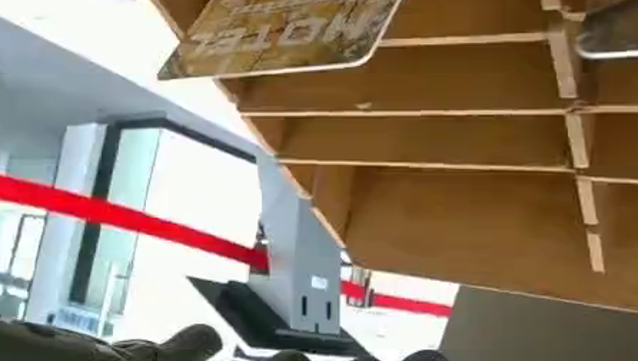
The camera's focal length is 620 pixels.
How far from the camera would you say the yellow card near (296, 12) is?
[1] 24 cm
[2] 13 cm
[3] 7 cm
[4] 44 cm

2

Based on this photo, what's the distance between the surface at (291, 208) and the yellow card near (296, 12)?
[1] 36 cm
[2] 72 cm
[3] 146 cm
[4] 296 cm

3

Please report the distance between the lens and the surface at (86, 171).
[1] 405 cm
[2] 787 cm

1

